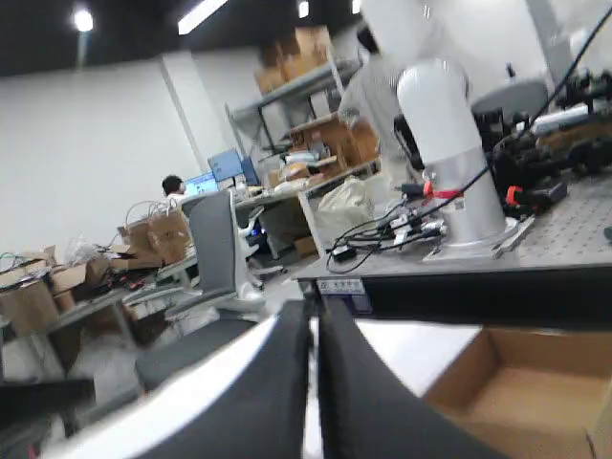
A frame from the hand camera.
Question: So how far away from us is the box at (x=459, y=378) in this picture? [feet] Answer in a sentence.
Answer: The box at (x=459, y=378) lies at roughly 1.4 feet from the camera.

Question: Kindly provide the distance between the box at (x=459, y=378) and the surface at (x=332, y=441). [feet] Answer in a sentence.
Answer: A straight line from the box at (x=459, y=378) to the surface at (x=332, y=441) would be 1.3 feet long.

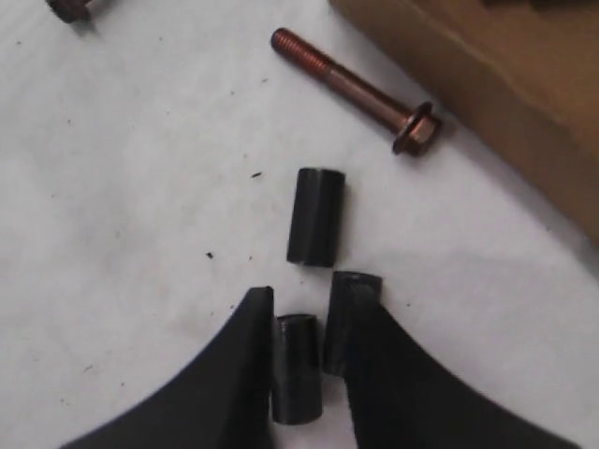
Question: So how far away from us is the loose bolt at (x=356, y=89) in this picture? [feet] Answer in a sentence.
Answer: The loose bolt at (x=356, y=89) lies at roughly 0.5 feet from the camera.

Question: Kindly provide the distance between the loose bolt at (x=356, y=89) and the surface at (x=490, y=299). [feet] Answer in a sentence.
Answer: A straight line from the loose bolt at (x=356, y=89) to the surface at (x=490, y=299) would be 0.3 feet long.

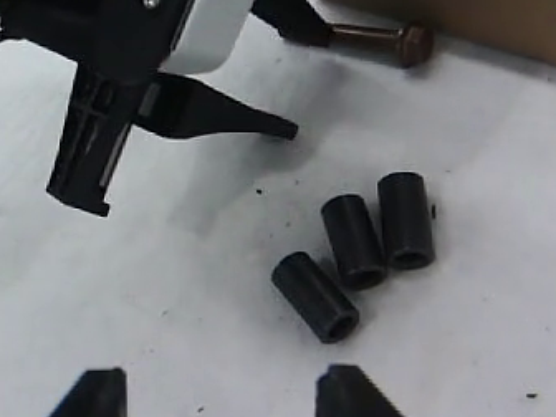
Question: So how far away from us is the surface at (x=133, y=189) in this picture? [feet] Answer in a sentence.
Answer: The surface at (x=133, y=189) lies at roughly 1.2 feet from the camera.

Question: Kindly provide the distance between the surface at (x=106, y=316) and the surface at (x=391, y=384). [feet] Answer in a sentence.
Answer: A straight line from the surface at (x=106, y=316) to the surface at (x=391, y=384) would be 0.4 feet long.

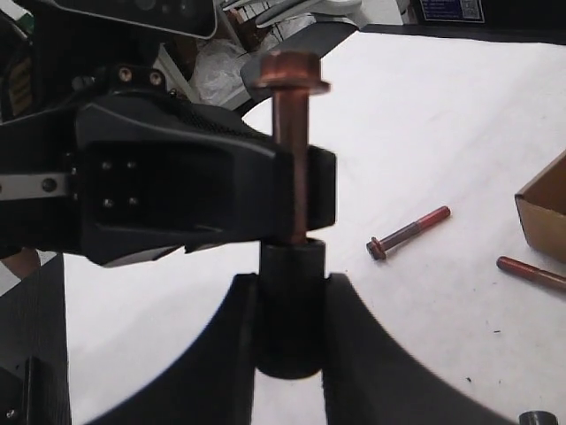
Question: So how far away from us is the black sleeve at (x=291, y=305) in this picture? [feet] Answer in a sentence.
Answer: The black sleeve at (x=291, y=305) lies at roughly 0.3 feet from the camera.

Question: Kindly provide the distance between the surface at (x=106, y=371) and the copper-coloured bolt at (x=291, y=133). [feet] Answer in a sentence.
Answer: A straight line from the surface at (x=106, y=371) to the copper-coloured bolt at (x=291, y=133) would be 1.3 feet long.

